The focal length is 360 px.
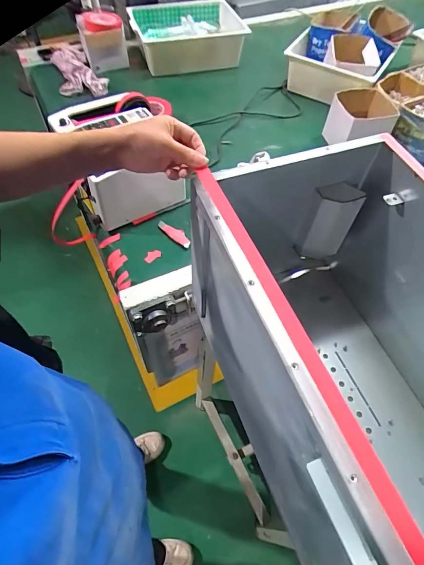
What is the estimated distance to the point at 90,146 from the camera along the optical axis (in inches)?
15.87

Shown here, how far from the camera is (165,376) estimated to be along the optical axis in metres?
0.97

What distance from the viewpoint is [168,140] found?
1.350 feet

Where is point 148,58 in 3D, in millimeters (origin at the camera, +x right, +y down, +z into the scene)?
(-210, -747, 1197)

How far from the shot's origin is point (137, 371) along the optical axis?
1371 millimetres

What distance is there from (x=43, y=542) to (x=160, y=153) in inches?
14.27

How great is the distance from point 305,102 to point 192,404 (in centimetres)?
108.3

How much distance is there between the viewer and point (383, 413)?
1.976 ft

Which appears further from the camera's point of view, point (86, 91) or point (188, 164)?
point (86, 91)

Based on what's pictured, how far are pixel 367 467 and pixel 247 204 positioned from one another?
39.1cm

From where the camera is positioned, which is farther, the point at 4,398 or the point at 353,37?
the point at 353,37

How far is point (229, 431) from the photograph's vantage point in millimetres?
1206

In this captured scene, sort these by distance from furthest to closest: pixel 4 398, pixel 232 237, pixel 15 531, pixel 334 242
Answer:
pixel 334 242, pixel 232 237, pixel 4 398, pixel 15 531

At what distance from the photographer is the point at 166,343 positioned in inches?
32.94

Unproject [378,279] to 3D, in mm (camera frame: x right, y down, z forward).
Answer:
(311, -6, 670)

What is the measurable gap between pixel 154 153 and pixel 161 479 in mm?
1105

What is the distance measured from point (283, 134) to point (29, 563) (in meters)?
1.12

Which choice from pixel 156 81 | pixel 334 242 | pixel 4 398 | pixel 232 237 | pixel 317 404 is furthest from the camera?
pixel 156 81

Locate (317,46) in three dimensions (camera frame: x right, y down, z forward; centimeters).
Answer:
(33.0, -73.9, 112.2)

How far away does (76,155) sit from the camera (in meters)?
0.41

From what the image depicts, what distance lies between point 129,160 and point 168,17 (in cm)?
107.6

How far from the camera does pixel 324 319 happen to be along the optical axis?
0.70 meters

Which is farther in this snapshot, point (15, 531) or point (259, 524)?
point (259, 524)
